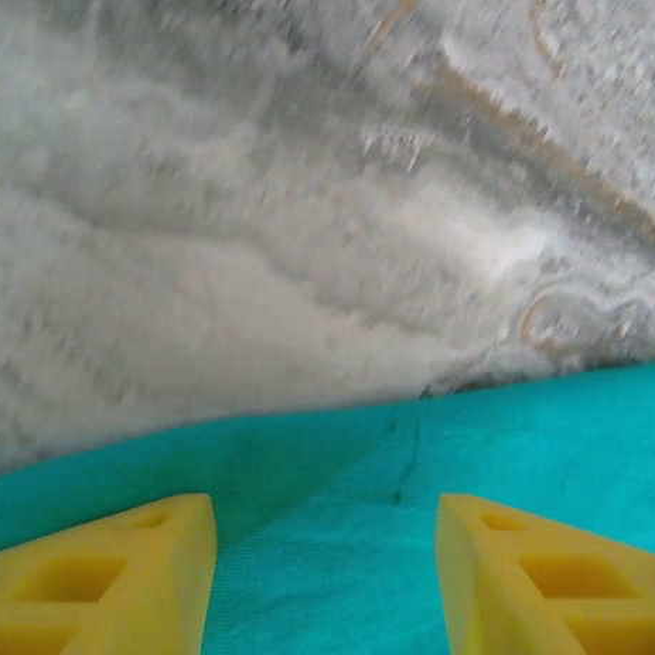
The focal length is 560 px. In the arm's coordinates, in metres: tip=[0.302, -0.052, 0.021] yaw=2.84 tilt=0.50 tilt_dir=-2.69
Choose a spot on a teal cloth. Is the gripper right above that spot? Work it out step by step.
Teal cloth: at (640, 456)
Where the gripper would land: (312, 512)
Offset right in the picture: about 0.079 m
Offset up in the picture: about -0.001 m
Picture right, in the arm's axes = (cos(yaw), sin(yaw)) = (cos(2.84), sin(2.84)) = (-0.955, 0.297)
Picture up, in the arm's axes = (-sin(yaw), cos(yaw)) = (-0.297, -0.955)
Move = offset right * picture right + offset up * picture up = 0.079 * (-0.955, 0.297) + (-0.001) * (-0.297, -0.955) = (-0.075, 0.024) m
Target = tip + move = (0.302, -0.052) + (-0.075, 0.024) = (0.227, -0.028) m
Distance to move = sqrt((-0.075)^2 + 0.024^2) = 0.079 m
Lined up (within 0.02 m)? 0.079 >= 0.02, so no
